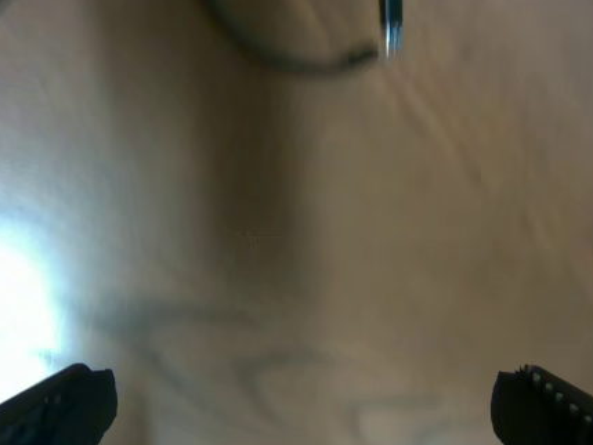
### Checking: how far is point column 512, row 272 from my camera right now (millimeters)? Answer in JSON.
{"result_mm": 420}

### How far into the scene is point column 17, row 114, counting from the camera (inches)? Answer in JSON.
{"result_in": 9.0}

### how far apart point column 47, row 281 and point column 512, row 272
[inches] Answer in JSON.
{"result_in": 15.1}

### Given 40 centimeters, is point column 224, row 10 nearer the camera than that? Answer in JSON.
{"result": true}

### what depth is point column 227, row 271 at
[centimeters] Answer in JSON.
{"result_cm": 29.6}

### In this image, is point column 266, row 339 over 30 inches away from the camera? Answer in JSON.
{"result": false}

